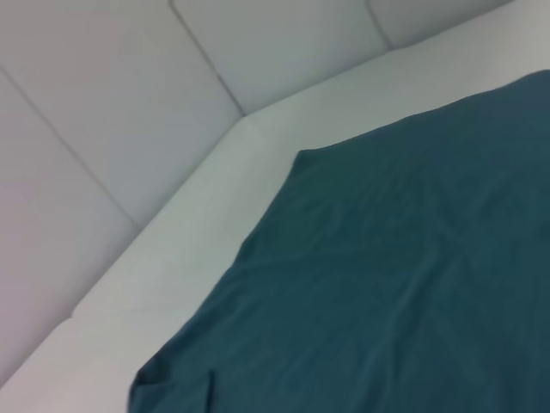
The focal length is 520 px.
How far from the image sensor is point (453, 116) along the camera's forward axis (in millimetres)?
590

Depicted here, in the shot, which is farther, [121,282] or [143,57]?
[143,57]

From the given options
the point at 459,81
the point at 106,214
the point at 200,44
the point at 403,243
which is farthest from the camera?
the point at 200,44

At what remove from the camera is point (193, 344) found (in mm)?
527

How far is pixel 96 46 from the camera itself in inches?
37.27

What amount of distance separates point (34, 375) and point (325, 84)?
688mm

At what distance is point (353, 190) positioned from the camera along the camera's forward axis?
1.947 feet

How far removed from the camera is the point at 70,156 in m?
0.886

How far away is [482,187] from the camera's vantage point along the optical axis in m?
0.460

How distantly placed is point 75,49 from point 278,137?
0.385 metres

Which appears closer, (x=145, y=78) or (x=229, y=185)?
(x=229, y=185)

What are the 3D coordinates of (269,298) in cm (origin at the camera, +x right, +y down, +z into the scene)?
(-1.1, 9.0, 51.6)

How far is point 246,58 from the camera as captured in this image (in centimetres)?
108.1

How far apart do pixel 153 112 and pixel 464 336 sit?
0.814 m

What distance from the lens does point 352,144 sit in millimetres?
690

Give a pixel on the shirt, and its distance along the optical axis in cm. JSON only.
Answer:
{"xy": [387, 259], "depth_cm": 45.8}

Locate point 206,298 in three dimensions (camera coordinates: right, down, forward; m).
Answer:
(-0.083, 0.102, 0.588)

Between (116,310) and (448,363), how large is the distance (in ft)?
1.707
